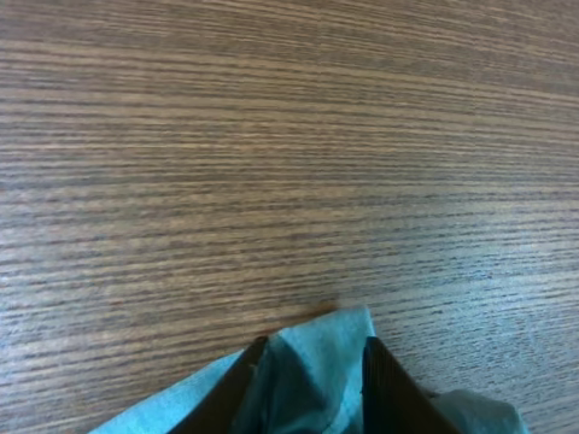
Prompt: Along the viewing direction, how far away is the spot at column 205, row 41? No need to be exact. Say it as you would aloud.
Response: Eleven centimetres

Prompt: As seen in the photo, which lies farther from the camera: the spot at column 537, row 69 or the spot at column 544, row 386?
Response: The spot at column 537, row 69

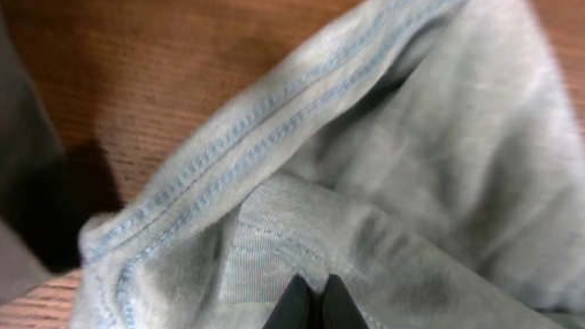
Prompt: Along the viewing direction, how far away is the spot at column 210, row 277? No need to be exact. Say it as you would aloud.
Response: Ten centimetres

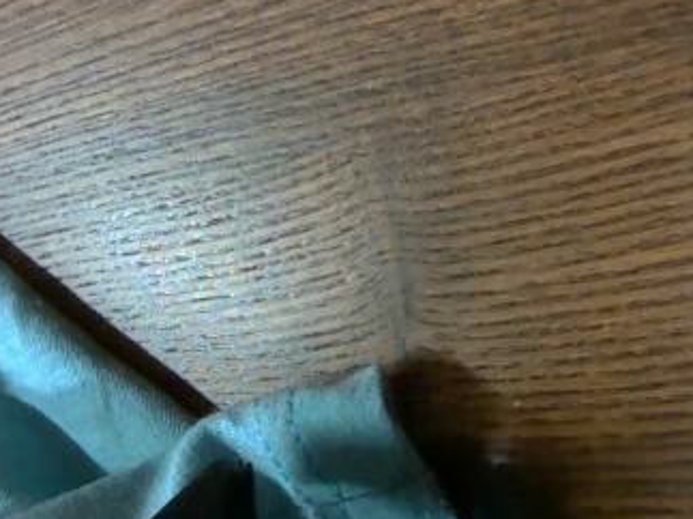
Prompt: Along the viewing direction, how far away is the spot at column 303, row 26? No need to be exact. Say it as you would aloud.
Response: Eleven centimetres

